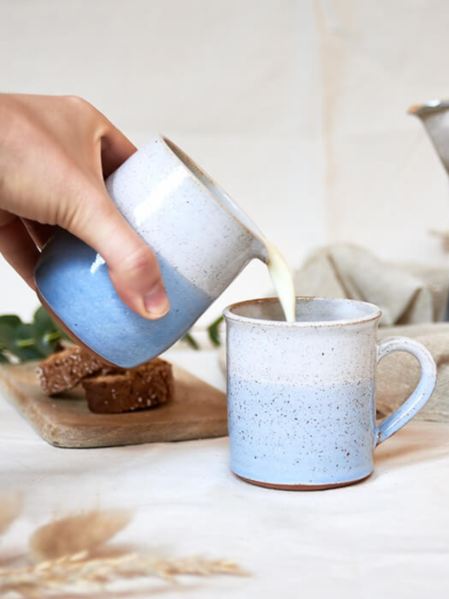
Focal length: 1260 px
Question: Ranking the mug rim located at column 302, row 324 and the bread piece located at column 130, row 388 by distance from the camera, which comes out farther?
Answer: bread piece

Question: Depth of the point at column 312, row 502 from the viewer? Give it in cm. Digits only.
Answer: 67.8

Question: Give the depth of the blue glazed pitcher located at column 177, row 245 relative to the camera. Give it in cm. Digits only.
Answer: 66.2

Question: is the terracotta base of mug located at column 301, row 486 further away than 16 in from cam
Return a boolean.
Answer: true

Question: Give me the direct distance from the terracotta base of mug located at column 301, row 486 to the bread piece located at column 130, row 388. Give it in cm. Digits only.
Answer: 17.4

